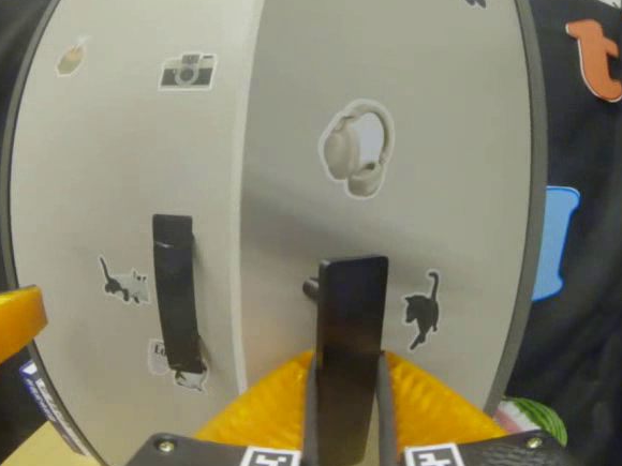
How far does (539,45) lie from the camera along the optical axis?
523 millimetres

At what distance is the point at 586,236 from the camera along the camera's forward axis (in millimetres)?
607

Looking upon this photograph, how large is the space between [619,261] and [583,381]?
1.467 ft

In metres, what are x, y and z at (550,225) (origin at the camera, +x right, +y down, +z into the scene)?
(0.506, -0.012, 0.605)

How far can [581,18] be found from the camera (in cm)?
49.2

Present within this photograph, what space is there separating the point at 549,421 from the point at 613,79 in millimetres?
905

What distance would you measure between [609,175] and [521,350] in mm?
528

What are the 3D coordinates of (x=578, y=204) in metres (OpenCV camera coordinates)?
(0.587, -0.065, 0.593)

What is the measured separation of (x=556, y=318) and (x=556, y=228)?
0.26 meters

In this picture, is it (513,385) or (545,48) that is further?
(513,385)

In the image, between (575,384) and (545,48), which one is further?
(575,384)

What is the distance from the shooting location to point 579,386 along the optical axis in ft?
2.31

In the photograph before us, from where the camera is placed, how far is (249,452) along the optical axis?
0.07m

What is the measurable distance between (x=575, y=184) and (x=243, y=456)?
31.68 inches

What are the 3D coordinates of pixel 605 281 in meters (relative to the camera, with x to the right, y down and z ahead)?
(0.716, 0.150, 0.615)

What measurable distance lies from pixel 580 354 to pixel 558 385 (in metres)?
0.12

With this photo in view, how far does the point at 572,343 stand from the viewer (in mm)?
667

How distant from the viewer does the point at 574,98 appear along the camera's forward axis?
54.3cm

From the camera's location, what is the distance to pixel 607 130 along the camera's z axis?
1.806 feet

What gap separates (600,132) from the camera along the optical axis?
554mm
